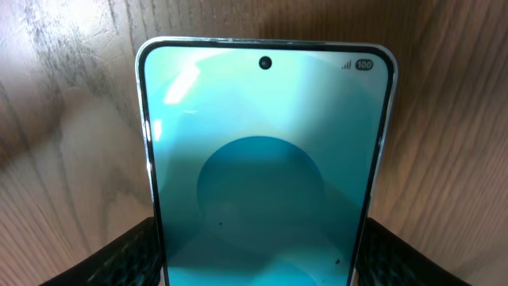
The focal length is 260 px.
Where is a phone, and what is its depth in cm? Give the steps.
Position in the image: (265, 110)
Opposite edges: (147, 161), (379, 161)
Apparent span = 379 - 147 = 232 px
True span ≈ 7.2 cm
Distance from the camera = focal length * true span / apparent span = 260 * 7.2 / 232 = 8.1 cm
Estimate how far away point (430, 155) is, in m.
0.212
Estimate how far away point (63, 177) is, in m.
0.184
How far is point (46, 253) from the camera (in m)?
0.215
